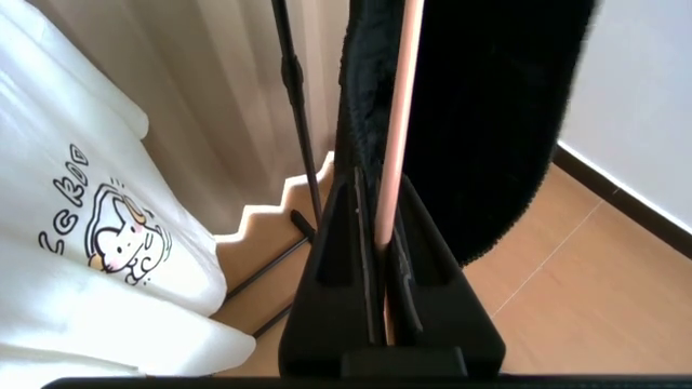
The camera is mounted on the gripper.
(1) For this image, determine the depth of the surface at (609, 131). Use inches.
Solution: around 44.6 inches
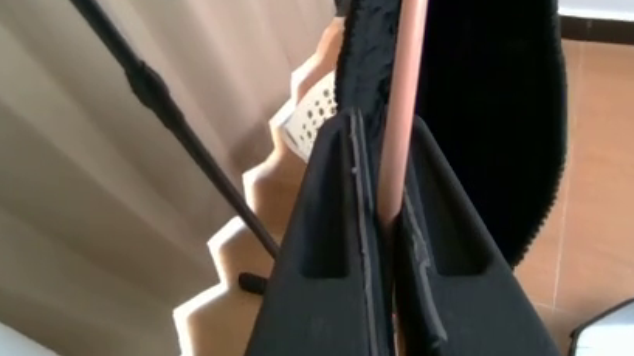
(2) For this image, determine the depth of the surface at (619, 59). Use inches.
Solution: around 54.9 inches
